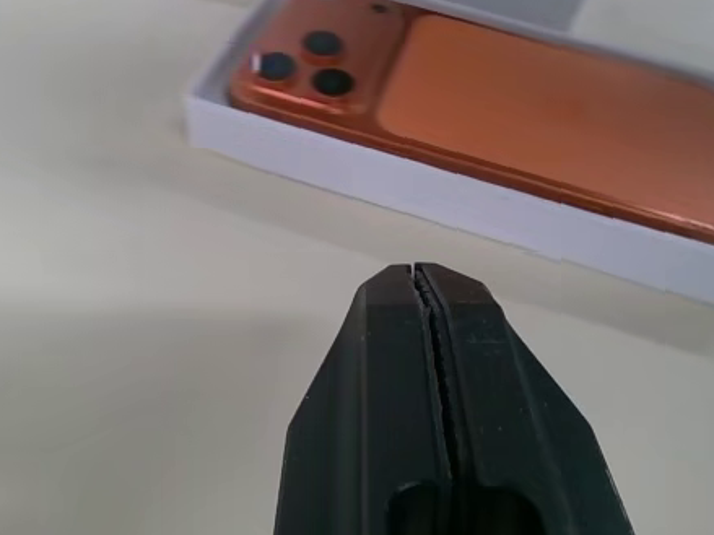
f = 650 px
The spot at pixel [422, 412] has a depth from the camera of 6 cm.
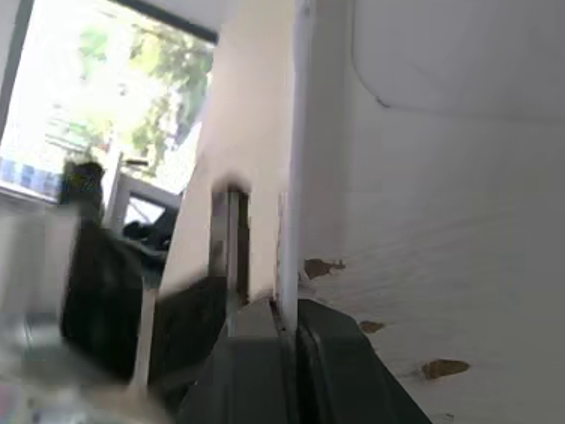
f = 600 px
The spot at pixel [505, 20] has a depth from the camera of 15 cm.
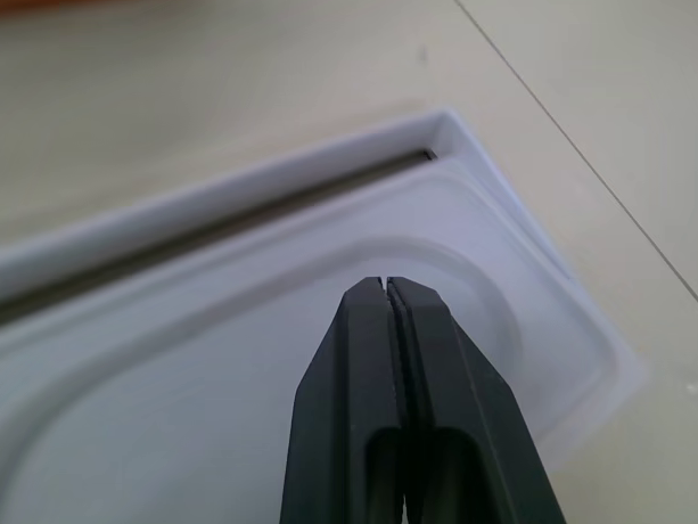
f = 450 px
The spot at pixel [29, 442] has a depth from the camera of 8 cm.
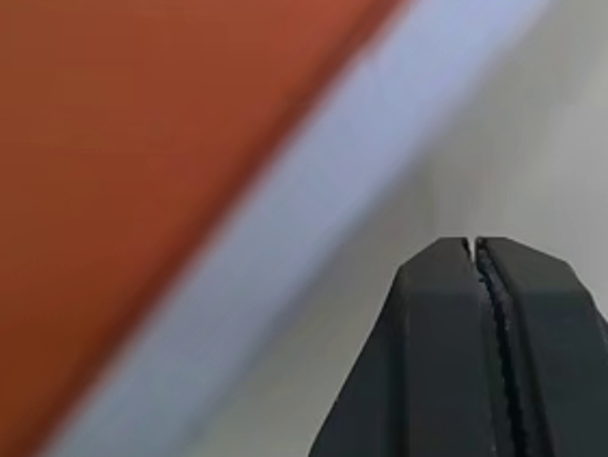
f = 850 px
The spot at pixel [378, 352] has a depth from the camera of 7 cm.
